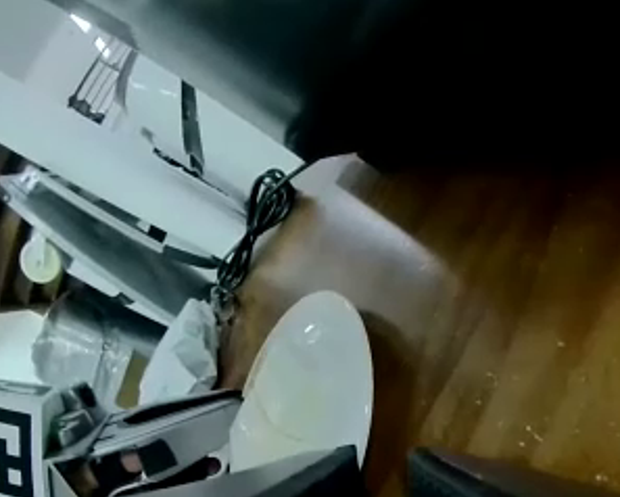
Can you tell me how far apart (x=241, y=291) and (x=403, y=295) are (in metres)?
0.296

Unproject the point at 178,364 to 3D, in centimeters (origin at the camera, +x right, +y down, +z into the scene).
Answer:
(-14.3, 11.8, 31.6)

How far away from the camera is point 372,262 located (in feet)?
0.626

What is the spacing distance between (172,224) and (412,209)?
996mm

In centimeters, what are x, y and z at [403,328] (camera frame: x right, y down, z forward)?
(4.4, 3.8, 14.1)

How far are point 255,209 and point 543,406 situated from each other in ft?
1.270

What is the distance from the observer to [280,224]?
40.1 centimetres

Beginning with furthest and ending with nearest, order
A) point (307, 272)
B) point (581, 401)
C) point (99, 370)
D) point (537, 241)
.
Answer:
point (99, 370) > point (307, 272) > point (537, 241) > point (581, 401)

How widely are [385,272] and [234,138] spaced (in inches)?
51.82

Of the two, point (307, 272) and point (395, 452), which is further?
point (307, 272)

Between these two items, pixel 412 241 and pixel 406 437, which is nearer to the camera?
pixel 406 437

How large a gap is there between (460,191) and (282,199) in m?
0.268

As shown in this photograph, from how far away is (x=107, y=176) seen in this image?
94.1 cm

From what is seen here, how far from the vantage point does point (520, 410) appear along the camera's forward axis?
0.077 metres

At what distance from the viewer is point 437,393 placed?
0.352ft

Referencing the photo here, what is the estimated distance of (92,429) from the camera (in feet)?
0.551

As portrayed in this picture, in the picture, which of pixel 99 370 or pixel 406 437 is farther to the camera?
pixel 99 370

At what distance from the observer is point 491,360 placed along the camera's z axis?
95 millimetres

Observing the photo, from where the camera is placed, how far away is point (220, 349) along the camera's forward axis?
38.3 centimetres

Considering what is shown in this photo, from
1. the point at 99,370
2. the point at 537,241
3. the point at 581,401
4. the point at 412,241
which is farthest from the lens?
the point at 99,370

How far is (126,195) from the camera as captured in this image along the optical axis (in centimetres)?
96.9

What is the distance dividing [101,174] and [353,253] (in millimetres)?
1022

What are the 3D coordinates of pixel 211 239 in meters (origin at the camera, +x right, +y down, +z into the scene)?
(-0.336, -0.036, 1.091)
